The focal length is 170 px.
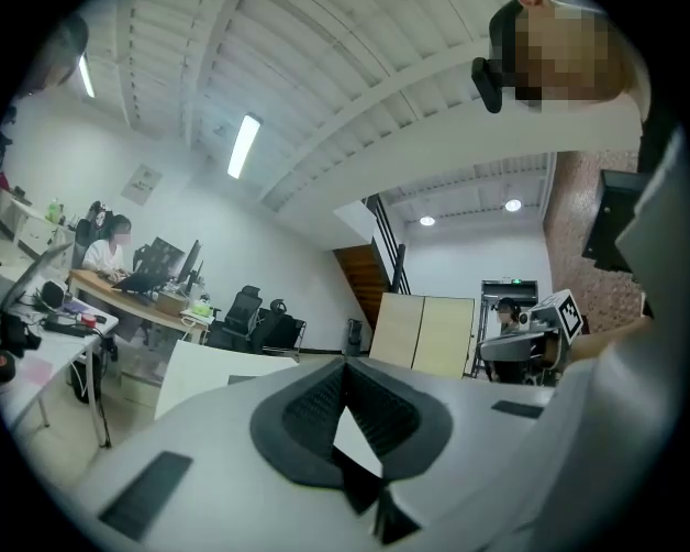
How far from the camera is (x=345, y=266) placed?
5.062 metres

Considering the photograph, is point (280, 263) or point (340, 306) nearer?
point (280, 263)

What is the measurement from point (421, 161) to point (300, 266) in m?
3.433

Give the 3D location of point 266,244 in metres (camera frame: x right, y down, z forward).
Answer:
(-1.750, -0.696, 3.451)

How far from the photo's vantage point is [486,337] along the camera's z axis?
485.2 cm

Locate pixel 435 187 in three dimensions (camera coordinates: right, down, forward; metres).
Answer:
(3.521, -3.438, 5.489)

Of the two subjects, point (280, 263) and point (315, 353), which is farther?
point (315, 353)

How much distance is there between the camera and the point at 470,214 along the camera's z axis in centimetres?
626.3

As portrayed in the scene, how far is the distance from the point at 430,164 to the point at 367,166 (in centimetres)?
77.2

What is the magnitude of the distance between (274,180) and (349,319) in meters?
4.411

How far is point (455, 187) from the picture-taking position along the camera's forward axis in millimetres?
4907

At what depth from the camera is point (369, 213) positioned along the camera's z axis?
11.397ft

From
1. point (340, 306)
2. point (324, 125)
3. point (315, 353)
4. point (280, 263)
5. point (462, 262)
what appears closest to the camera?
point (324, 125)

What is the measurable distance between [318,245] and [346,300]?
201.7 centimetres

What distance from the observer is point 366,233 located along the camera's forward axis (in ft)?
11.118

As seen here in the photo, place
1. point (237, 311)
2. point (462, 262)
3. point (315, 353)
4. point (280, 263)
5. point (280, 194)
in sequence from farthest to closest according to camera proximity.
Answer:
1. point (462, 262)
2. point (315, 353)
3. point (280, 263)
4. point (280, 194)
5. point (237, 311)

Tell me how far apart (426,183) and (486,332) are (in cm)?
610.3

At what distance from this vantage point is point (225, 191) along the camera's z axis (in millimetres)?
2693

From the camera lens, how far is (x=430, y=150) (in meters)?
1.319

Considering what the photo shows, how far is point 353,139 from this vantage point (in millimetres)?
1745

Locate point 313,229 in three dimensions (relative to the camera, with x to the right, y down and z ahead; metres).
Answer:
(-0.684, -1.021, 3.497)

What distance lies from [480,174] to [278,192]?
20.799 feet

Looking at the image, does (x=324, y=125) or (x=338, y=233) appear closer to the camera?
(x=324, y=125)
